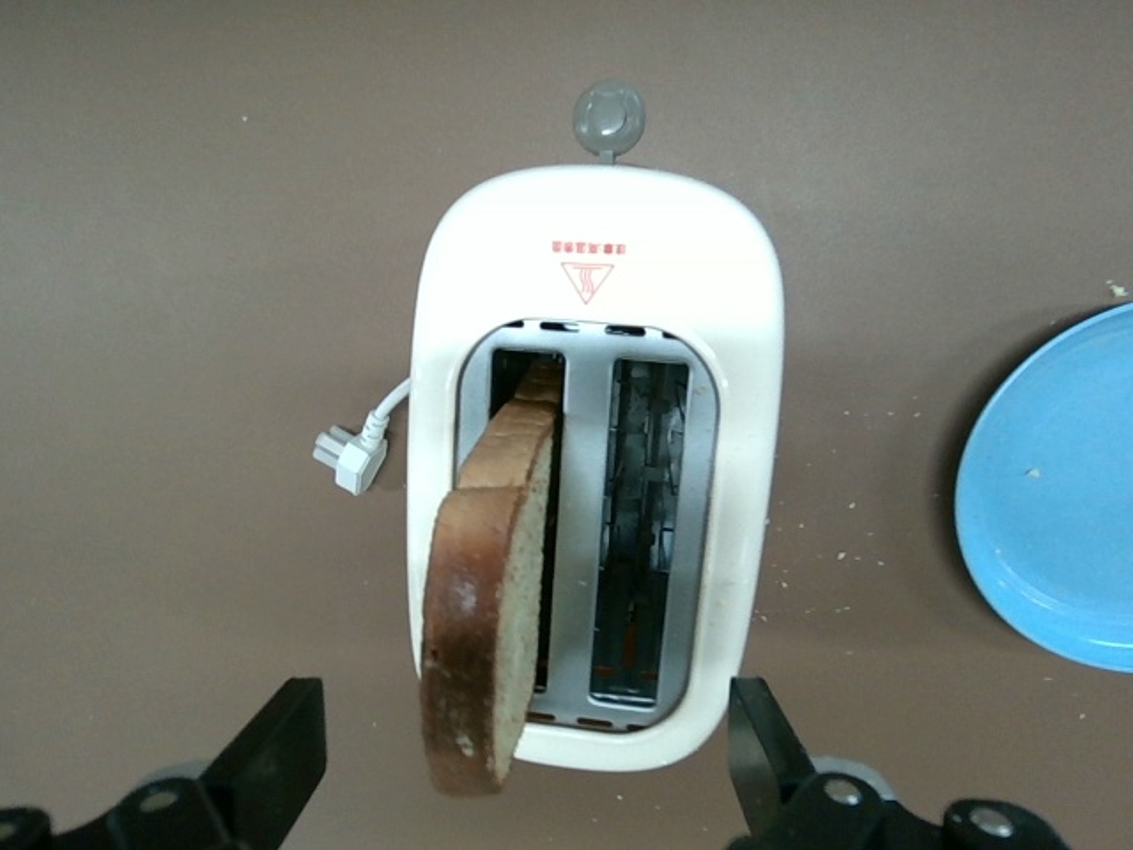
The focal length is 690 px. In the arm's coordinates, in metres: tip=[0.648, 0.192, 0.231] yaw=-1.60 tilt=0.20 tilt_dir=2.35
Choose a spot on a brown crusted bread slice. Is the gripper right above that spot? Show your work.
Brown crusted bread slice: at (487, 594)
Going straight down, the gripper lands at: (576, 552)
Offset right in the image ≈ -0.011 m
Offset up in the image ≈ 0.021 m (measured parallel to the ground, though from here the point appears below the landing spot)
Image right, in the arm's axes = (cos(yaw), sin(yaw)) = (cos(-1.60), sin(-1.60)) = (-0.029, -1.000)
Image up, in the arm's axes = (-sin(yaw), cos(yaw)) = (1.000, -0.029)
Move = offset right × image right + offset up × image up = -0.011 × (-0.029, -1.000) + 0.021 × (1.000, -0.029) = (0.021, 0.010) m
Target = tip + move = (0.648, 0.192) + (0.021, 0.010) = (0.669, 0.202) m
Length of the move = √(0.021² + 0.010²) = 0.023 m
Lined up (within 0.02 m)? 0.023 ≥ 0.02, so no
